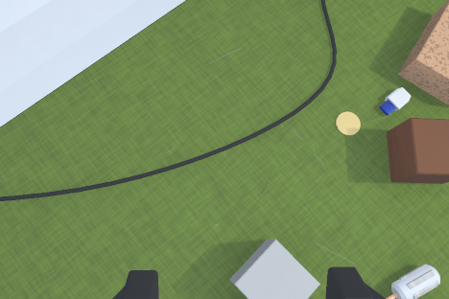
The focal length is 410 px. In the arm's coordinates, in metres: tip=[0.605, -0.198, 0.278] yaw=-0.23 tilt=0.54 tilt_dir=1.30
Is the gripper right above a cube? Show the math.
Cube: at (273, 275)
Going straight down, the gripper lands at: (210, 256)
Error right in the picture ≈ 0.050 m
Error up in the picture ≈ -0.014 m
Picture right, in the arm's axes = (cos(yaw), sin(yaw)) = (cos(-0.23), sin(-0.23)) = (0.974, -0.228)
Picture up, in the arm's axes = (-sin(yaw), cos(yaw)) = (0.228, 0.974)
Move = error right * picture right + error up * picture up = 0.050 * (0.974, -0.228) + (-0.014) * (0.228, 0.974) = (0.046, -0.025) m
Target = tip + move = (0.605, -0.198) + (0.046, -0.025) = (0.651, -0.223) m
Distance to move = sqrt(0.046^2 + (-0.025)^2) = 0.052 m
Lined up (within 0.02 m)? 0.052 >= 0.02, so no
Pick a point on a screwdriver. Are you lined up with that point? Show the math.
Screwdriver: at (415, 283)
Going straight down, the gripper lands at: (210, 256)
Error right in the picture ≈ 0.183 m
Error up in the picture ≈ -0.024 m
Picture right, in the arm's axes = (cos(yaw), sin(yaw)) = (cos(-0.23), sin(-0.23)) = (0.974, -0.228)
Picture up, in the arm's axes = (-sin(yaw), cos(yaw)) = (0.228, 0.974)
Move = error right * picture right + error up * picture up = 0.183 * (0.974, -0.228) + (-0.024) * (0.228, 0.974) = (0.173, -0.065) m
Target = tip + move = (0.605, -0.198) + (0.173, -0.065) = (0.778, -0.263) m
Distance to move = sqrt(0.173^2 + (-0.065)^2) = 0.185 m
Lined up (within 0.02 m)? 0.185 >= 0.02, so no
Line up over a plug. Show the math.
Plug: at (395, 101)
Going straight down, the gripper lands at: (210, 256)
Error right in the picture ≈ 0.193 m
Error up in the picture ≈ 0.152 m
Picture right, in the arm's axes = (cos(yaw), sin(yaw)) = (cos(-0.23), sin(-0.23)) = (0.974, -0.228)
Picture up, in the arm's axes = (-sin(yaw), cos(yaw)) = (0.228, 0.974)
Move = error right * picture right + error up * picture up = 0.193 * (0.974, -0.228) + 0.152 * (0.228, 0.974) = (0.223, 0.104) m
Target = tip + move = (0.605, -0.198) + (0.223, 0.104) = (0.828, -0.094) m
Distance to move = sqrt(0.223^2 + 0.104^2) = 0.246 m
Lined up already (within 0.02 m)? 0.246 >= 0.02, so no
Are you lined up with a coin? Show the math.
Coin: at (347, 123)
Going straight down, the gripper lands at: (210, 256)
Error right in the picture ≈ 0.143 m
Error up in the picture ≈ 0.131 m
Picture right, in the arm's axes = (cos(yaw), sin(yaw)) = (cos(-0.23), sin(-0.23)) = (0.974, -0.228)
Picture up, in the arm's axes = (-sin(yaw), cos(yaw)) = (0.228, 0.974)
Move = error right * picture right + error up * picture up = 0.143 * (0.974, -0.228) + 0.131 * (0.228, 0.974) = (0.169, 0.095) m
Target = tip + move = (0.605, -0.198) + (0.169, 0.095) = (0.774, -0.103) m
Distance to move = sqrt(0.169^2 + 0.095^2) = 0.194 m
Lined up (within 0.02 m)? 0.194 >= 0.02, so no
